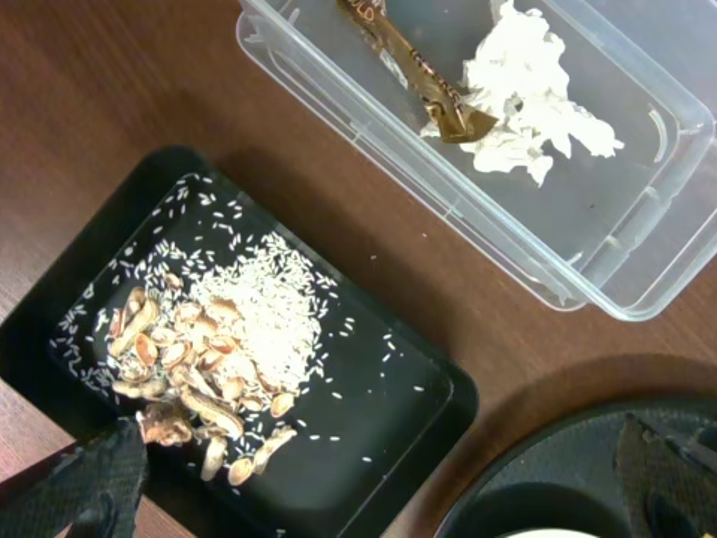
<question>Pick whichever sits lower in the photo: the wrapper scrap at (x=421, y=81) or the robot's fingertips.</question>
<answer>the robot's fingertips</answer>
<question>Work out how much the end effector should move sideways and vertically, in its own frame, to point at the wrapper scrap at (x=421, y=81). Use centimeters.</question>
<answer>2.4cm right and 4.3cm up</answer>
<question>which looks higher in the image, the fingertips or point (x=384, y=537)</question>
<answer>the fingertips</answer>
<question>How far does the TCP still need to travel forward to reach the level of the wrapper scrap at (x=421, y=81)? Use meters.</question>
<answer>0.272m</answer>
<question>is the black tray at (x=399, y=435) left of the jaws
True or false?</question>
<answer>false</answer>
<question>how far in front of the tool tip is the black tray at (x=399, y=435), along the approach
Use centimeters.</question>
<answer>19.0cm</answer>
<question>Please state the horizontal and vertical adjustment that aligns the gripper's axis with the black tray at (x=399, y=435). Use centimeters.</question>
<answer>1.1cm right and 18.8cm down</answer>
